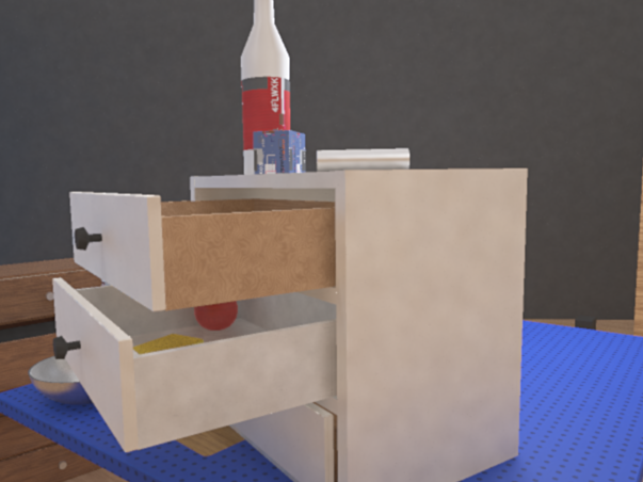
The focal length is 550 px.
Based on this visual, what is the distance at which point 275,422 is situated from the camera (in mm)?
700

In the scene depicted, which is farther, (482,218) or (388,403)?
(482,218)

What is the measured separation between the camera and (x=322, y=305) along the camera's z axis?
0.735 metres

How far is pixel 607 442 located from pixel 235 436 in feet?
1.778

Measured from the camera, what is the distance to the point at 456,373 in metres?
0.682

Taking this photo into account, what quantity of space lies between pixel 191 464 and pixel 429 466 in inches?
12.51

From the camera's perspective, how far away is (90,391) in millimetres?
600

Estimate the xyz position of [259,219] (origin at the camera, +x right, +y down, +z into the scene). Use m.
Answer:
(-0.061, -0.022, 0.540)

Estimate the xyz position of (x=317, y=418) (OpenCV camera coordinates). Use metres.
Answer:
(-0.005, 0.201, 0.617)

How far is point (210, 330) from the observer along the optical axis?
860 millimetres

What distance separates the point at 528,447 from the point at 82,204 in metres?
0.705

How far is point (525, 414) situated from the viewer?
0.902 metres

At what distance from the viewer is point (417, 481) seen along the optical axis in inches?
25.94

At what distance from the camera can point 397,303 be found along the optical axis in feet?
2.019

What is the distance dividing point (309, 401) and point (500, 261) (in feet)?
1.003

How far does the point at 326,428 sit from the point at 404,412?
9.5cm

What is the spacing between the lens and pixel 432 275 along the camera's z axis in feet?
2.110

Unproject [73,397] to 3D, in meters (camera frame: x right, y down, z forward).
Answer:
(-0.416, 0.262, 0.892)

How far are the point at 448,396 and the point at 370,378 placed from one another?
0.132m
